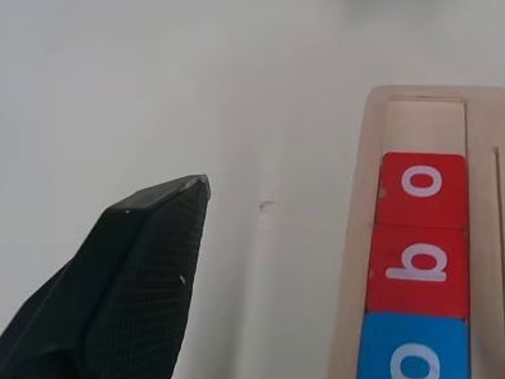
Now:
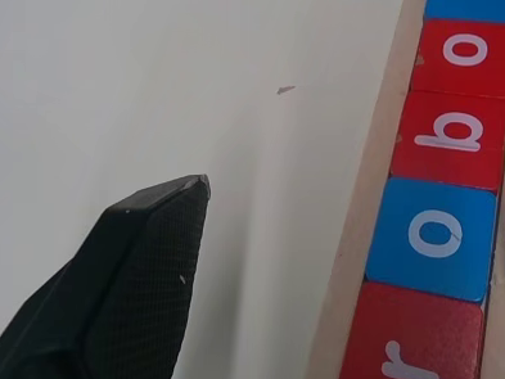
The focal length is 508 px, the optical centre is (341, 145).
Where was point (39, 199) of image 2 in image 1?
hidden
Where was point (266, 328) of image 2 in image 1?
out of view
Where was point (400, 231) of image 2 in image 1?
[382, 368]
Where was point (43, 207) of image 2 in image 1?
hidden
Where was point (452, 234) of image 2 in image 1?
[431, 367]
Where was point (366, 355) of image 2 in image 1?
out of view
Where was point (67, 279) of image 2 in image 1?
on the gripper
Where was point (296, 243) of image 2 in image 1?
out of view
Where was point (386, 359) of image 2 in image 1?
out of view
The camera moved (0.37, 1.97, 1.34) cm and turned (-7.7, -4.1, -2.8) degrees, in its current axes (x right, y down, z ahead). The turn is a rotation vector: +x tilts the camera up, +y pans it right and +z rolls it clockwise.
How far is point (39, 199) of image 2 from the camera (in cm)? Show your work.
Same point in image 1: hidden, so can't triangulate
Estimated depth ≈ 16.4 cm
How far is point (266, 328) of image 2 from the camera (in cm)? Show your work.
Same point in image 1: out of view, so can't triangulate
Estimated depth ≈ 12.9 cm
